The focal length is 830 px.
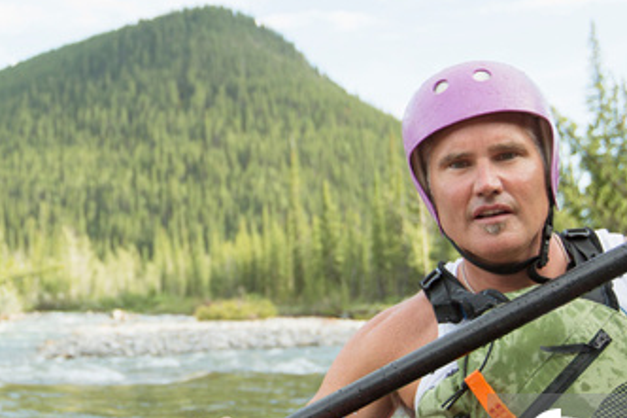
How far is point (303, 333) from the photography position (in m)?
31.8

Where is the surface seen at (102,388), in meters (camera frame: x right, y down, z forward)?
(-3.54, 3.03, 13.81)

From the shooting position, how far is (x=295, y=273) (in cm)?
7695

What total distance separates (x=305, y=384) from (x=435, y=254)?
148ft

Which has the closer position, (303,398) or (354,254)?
(303,398)

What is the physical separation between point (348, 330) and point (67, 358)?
15421 millimetres

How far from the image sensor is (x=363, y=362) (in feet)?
9.75

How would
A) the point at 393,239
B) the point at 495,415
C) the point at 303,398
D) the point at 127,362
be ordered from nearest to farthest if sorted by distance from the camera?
the point at 495,415
the point at 303,398
the point at 127,362
the point at 393,239

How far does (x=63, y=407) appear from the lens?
1112 cm

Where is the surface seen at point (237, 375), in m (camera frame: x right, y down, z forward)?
(-1.52, 3.25, 16.42)

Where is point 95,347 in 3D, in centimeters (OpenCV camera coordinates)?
(-616, 392, 2312)

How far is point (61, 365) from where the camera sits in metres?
18.4

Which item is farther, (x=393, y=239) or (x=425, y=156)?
(x=393, y=239)

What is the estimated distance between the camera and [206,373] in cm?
1685

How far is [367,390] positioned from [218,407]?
884 cm

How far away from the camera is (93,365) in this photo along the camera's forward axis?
731 inches

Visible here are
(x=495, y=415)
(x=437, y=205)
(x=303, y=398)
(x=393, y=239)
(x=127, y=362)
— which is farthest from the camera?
(x=393, y=239)

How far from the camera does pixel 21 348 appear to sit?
25.3 metres

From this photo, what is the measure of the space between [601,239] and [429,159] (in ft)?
1.85

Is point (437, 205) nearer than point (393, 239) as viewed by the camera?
Yes

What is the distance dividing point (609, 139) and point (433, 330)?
42.2 m

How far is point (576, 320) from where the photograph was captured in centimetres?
243

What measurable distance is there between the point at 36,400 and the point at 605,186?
109ft
